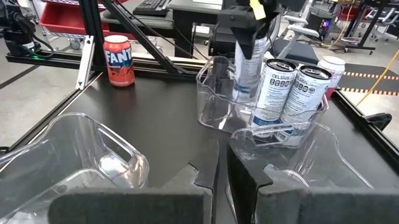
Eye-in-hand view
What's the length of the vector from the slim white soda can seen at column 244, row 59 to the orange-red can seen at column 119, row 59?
31.1 cm.
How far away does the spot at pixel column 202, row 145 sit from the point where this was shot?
40.5 cm.
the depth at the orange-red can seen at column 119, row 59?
50.2 cm.
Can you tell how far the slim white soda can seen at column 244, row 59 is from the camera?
39.3 cm.
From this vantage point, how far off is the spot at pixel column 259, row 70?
41.6 cm.
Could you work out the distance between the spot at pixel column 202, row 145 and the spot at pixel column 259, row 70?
19.4 cm.
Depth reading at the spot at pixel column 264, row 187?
6.0 cm.
